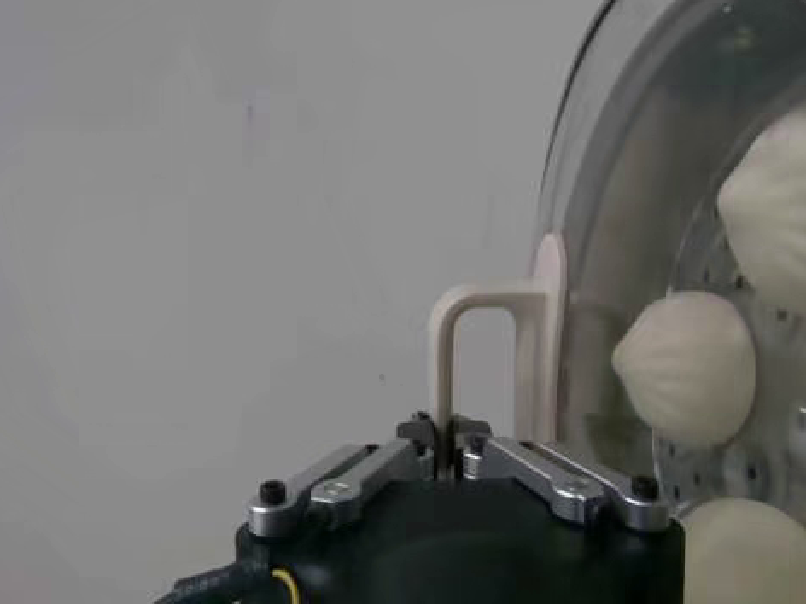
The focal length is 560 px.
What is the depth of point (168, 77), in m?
0.49
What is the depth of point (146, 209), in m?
0.50
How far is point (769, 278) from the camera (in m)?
0.20
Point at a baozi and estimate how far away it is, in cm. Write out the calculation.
Pixel: (685, 352)
Edges: (658, 303), (725, 439)
Size in pixels = √((725 - 658)² + (439 - 303)²) = 152 px
Actual size ≈ 7.0 cm
Distance from the camera = focal length × actual size / size in pixels = 560 × 7.0 / 152 = 25.8 cm
